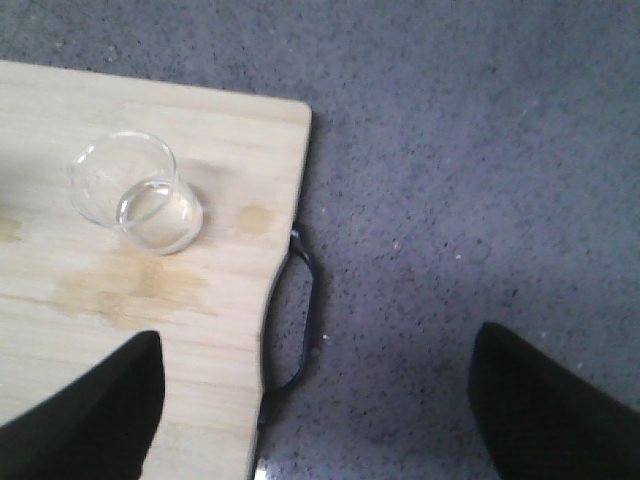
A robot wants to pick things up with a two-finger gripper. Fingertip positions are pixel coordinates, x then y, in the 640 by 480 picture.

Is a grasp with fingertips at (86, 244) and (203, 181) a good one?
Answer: Yes

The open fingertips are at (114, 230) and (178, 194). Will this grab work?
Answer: No

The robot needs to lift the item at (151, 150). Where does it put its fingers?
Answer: [[62, 221], [196, 154]]

